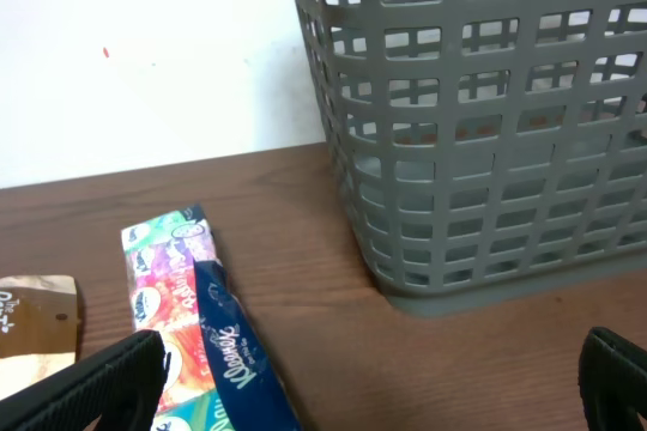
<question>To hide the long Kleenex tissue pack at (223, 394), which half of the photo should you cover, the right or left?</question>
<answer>left</answer>
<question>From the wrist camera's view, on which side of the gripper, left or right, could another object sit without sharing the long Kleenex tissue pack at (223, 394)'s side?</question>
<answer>right</answer>
